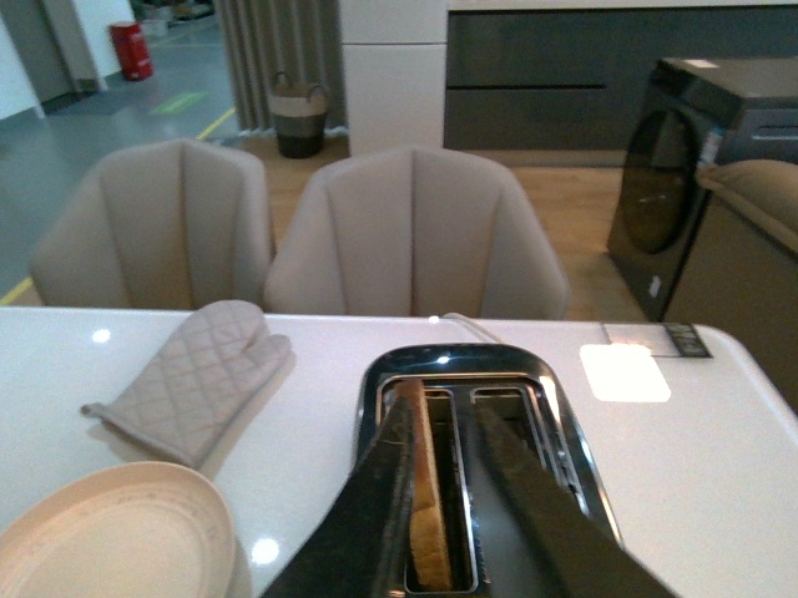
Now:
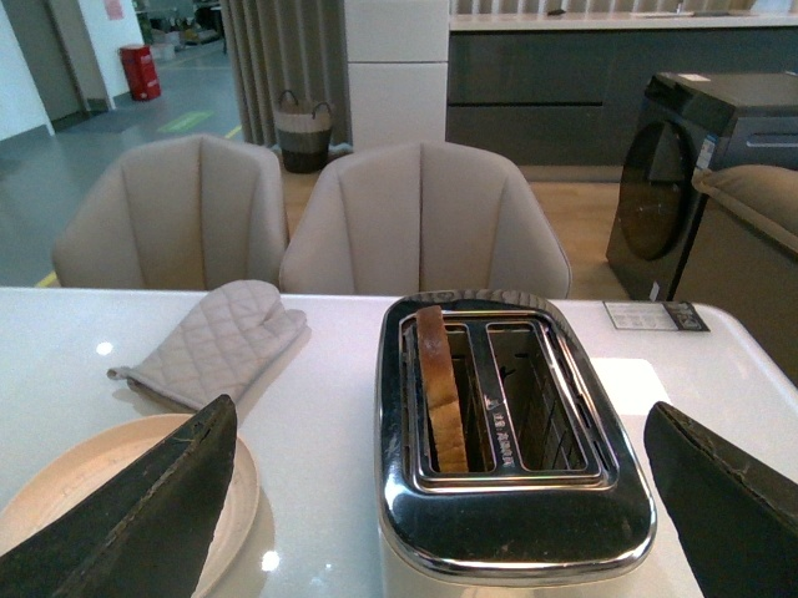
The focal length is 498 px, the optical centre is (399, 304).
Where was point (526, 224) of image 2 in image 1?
[522, 237]
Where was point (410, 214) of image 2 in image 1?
[402, 224]
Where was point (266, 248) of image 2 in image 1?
[251, 259]
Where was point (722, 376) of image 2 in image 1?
[724, 410]
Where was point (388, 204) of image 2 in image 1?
[378, 215]
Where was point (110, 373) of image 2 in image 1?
[83, 410]
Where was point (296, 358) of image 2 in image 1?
[279, 389]
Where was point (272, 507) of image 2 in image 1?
[249, 567]
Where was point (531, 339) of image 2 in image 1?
[520, 406]
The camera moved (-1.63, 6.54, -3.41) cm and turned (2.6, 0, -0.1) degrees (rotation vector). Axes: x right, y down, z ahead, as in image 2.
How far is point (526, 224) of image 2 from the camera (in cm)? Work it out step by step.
Same point in image 1: (522, 237)
Lens distortion: small
With the camera's turn undone = (522, 237) rotated by (-2.6, 0, 0.1) degrees = (521, 260)
Parallax in y = 260 − 224 = 36 px
Pixels from centre = 260 − 304 = -44 px
Depth = (focal length × move down − pixels from centre × move ahead) ÷ parallax = (498 × 6.54 − (-44) × (-3.41)) ÷ 36 = (3256.92 − 150.04) ÷ 36 = 3106.88 ÷ 36 = 86.3 cm
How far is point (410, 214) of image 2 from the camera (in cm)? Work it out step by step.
Same point in image 1: (402, 224)
Lens distortion: small
With the camera's turn undone = (402, 224) rotated by (-2.6, 0, 0.1) degrees = (402, 247)
Parallax in y = 247 − 214 = 33 px
Pixels from centre = 247 − 304 = -57 px
Depth = (focal length × move down − pixels from centre × move ahead) ÷ parallax = (498 × 6.54 − (-57) × (-3.41)) ÷ 33 = (3256.92 − 194.37) ÷ 33 = 3062.55 ÷ 33 = 92.8 cm
